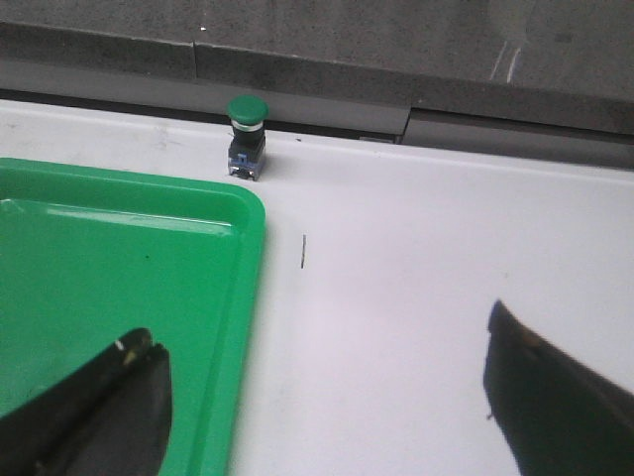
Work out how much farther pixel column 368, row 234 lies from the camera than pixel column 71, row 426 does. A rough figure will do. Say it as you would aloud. thirty-eight centimetres
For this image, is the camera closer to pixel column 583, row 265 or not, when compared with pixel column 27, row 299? no
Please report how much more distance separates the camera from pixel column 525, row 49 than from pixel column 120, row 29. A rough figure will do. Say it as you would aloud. seven centimetres
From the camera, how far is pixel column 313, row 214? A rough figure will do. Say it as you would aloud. forty-seven centimetres
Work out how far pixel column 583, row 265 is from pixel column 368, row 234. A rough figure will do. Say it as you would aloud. twenty-one centimetres
